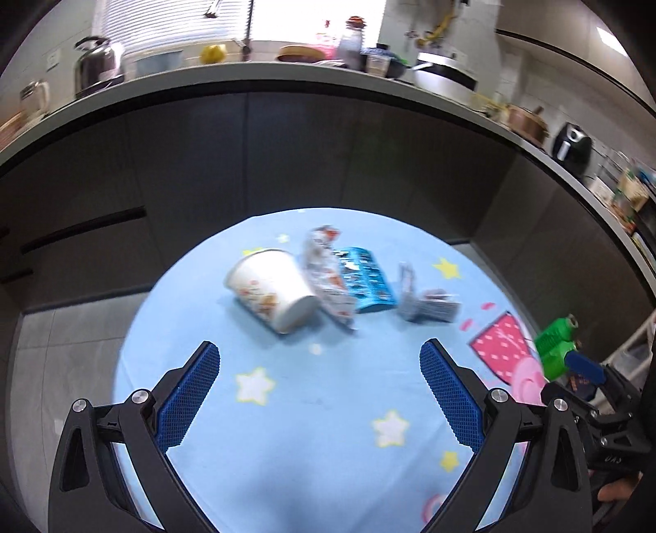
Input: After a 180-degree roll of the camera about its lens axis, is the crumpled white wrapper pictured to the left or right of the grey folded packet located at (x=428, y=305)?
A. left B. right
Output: B
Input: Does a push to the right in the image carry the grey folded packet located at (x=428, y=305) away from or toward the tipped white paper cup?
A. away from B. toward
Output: A
